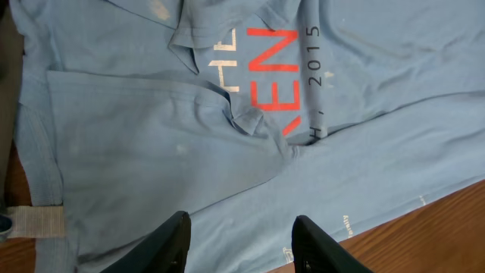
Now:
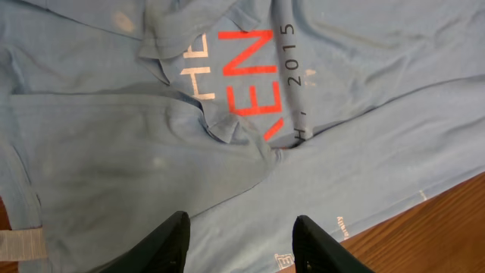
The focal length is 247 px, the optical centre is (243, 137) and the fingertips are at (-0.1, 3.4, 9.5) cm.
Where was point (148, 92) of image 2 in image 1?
[177, 80]
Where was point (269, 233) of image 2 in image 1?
[279, 227]
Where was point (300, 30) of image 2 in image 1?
[323, 34]
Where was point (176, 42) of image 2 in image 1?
[213, 33]
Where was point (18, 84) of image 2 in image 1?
[54, 61]
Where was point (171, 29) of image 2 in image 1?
[210, 20]
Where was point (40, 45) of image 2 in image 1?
[77, 25]
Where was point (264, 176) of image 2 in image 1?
[279, 170]
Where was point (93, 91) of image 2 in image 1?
[125, 74]
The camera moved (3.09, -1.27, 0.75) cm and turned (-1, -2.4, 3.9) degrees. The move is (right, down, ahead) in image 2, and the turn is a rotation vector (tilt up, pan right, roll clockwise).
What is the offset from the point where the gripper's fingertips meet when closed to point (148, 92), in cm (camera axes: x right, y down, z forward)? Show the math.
Same point in image 1: (177, 80)
Lens distortion: small
Without the rotation = (177, 80) rotated by (1, 2.4, -3.9) degrees = (184, 80)
Disparity in x = 184 - 148 = 36 px
Pixels from centre = 184 - 243 = -59 px
Depth = (focal length * move right - pixels from centre * move ahead) / disparity = (247 * 3.09 - (-59) * 0.75) / 36 = (763.23 - (-44.25)) / 36 = 807.48 / 36 = 22.4 cm
Right of the camera = (x - centre x) * depth / focal length = (148 - 243) * 22.4 / 247 = -8.6 cm
Down from the camera = (y - centre y) * depth / focal length = (92 - 137) * 22.4 / 247 = -4.1 cm
From the fingertips = (right, down, depth) - fingertips = (-8.6, -4.1, 22.4) - (-0.1, 3.4, 9.5) = (-8.5, -7.5, 12.9) cm
Between the fingers? no
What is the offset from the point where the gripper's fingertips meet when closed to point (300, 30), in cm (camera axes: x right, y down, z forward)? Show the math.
Same point in image 1: (323, 34)
Lens distortion: small
Without the rotation = (323, 34) rotated by (1, 2.4, -3.9) degrees = (328, 22)
Disparity in x = 328 - 300 = 28 px
Pixels from centre = 328 - 243 = 85 px
Depth = (focal length * move right - pixels from centre * move ahead) / disparity = (247 * 3.09 - 85 * 0.75) / 28 = (763.23 - 63.75) / 28 = 699.48 / 28 = 25.0 cm
Right of the camera = (x - centre x) * depth / focal length = (300 - 243) * 25.0 / 247 = 5.8 cm
Down from the camera = (y - centre y) * depth / focal length = (30 - 137) * 25.0 / 247 = -10.8 cm
From the fingertips = (right, down, depth) - fingertips = (5.8, -10.8, 25.0) - (-0.1, 3.4, 9.5) = (5.9, -14.2, 15.5) cm
Between the fingers? no
